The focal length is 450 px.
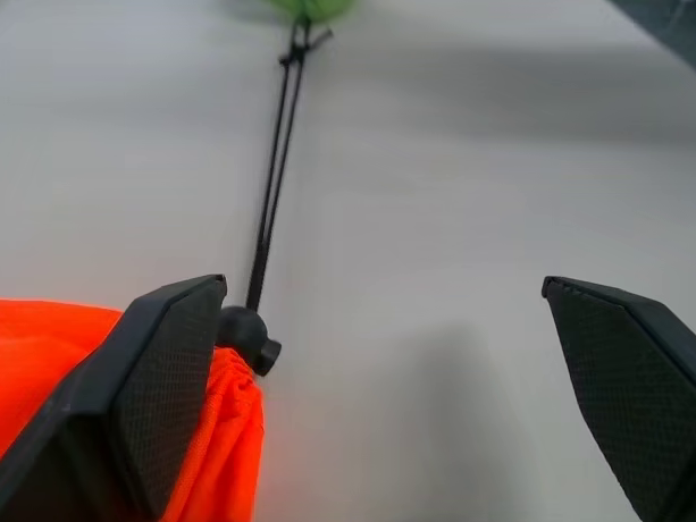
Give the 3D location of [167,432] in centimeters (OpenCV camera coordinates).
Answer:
(-2.8, 2.7, 6.9)

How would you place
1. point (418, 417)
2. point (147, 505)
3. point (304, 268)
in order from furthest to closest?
point (304, 268) → point (418, 417) → point (147, 505)

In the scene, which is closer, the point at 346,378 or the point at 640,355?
the point at 640,355

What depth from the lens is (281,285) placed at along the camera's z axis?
0.446ft

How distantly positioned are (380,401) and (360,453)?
1.4cm

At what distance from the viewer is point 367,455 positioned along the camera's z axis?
0.106 metres

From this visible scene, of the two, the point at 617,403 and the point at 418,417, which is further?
the point at 418,417

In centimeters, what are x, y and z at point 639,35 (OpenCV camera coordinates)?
(18.3, -14.2, 28.0)

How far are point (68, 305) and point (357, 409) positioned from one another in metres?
0.078

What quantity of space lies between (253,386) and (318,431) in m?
0.022

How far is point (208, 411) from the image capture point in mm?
86

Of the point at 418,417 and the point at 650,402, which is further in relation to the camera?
the point at 418,417

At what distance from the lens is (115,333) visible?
6.6cm

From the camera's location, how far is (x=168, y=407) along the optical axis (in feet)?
0.228

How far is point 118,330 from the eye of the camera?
6.6cm

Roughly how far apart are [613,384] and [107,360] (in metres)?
0.080

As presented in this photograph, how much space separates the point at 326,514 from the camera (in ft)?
0.315

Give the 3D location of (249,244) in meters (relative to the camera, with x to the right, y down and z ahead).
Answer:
(-0.032, -0.005, 0.146)

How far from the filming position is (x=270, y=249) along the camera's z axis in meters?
0.145

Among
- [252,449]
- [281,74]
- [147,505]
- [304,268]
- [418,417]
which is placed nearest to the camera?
[147,505]

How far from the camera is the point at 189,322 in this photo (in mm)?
78

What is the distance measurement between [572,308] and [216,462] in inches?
3.00

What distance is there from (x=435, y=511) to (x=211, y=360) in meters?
0.060
